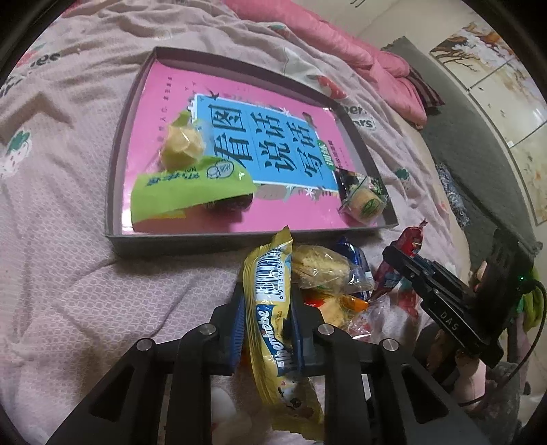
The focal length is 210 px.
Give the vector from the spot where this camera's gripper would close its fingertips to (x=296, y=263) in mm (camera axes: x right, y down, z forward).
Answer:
(17, -16, 3)

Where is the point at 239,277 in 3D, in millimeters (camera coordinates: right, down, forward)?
(-21, 30, 142)

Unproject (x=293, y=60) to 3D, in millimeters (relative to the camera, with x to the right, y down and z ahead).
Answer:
(44, -317, 286)

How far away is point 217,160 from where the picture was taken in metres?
0.130

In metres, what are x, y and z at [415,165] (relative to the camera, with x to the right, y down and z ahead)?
(0.400, -0.189, 0.456)

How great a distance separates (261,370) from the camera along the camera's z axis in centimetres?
8.5

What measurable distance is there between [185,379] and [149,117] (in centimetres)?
18.9

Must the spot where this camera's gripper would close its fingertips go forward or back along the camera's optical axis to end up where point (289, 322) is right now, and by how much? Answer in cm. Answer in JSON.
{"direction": "back", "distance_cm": 3.6}

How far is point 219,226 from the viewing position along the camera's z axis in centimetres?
14.7

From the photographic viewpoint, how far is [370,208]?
8.18 inches

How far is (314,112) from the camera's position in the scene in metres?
0.283

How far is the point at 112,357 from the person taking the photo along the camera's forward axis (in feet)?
0.256

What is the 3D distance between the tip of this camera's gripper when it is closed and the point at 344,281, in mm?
57

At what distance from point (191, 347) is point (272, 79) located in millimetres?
307

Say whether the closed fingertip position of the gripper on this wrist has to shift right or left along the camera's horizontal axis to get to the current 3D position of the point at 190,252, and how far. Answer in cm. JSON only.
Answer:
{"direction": "left", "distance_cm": 5.0}

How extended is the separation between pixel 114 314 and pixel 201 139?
0.418 ft

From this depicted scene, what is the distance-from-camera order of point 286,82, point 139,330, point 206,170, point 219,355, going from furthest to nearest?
point 286,82 → point 206,170 → point 139,330 → point 219,355

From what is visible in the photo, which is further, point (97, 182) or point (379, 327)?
point (379, 327)

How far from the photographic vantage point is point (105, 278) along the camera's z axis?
0.094 m

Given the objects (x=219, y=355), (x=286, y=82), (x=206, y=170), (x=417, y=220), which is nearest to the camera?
(x=219, y=355)

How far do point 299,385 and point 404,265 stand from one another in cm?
15.1

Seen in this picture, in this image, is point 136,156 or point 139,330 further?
point 136,156

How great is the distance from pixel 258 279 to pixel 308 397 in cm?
6.5

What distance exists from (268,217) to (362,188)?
11.4 cm

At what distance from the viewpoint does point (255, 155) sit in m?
0.189

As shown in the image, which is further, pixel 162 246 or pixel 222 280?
pixel 222 280

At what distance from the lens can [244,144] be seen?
0.612ft
